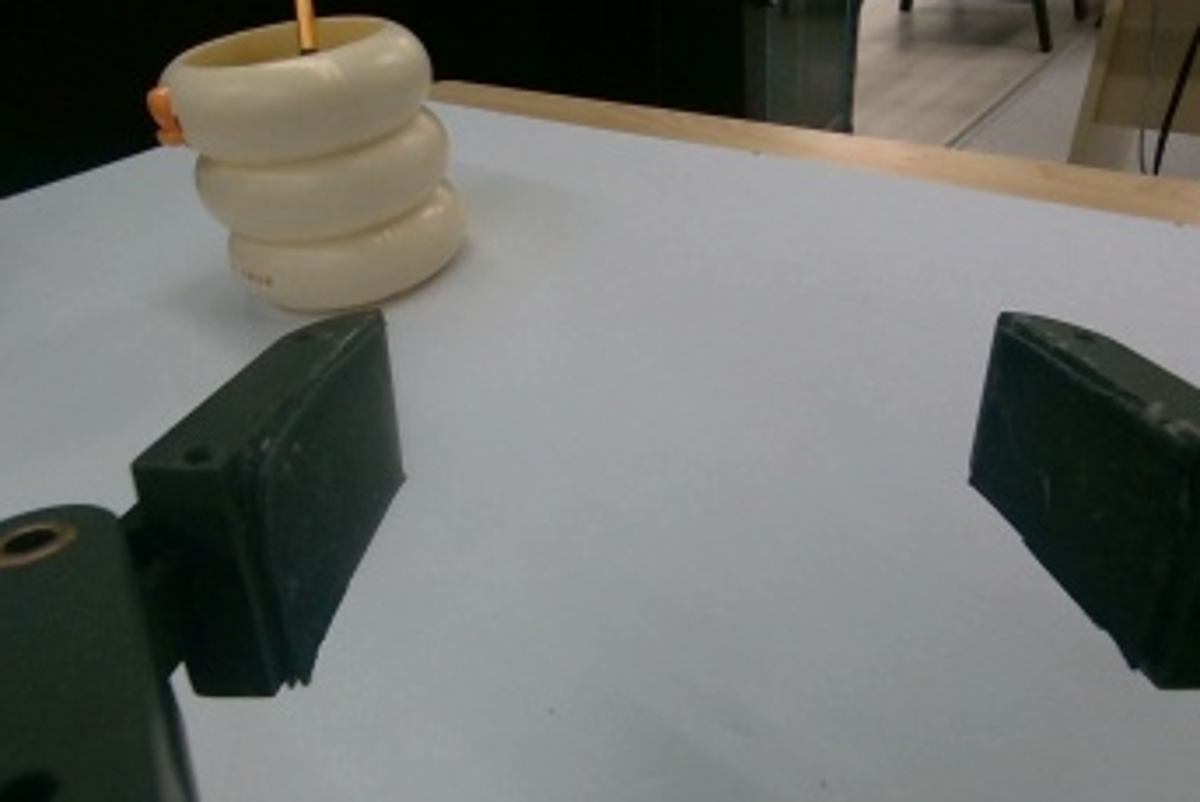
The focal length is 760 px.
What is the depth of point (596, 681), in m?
0.17
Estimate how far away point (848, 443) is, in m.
0.22
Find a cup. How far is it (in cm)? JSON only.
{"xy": [316, 134], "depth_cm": 27.5}
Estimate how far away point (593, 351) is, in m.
0.28
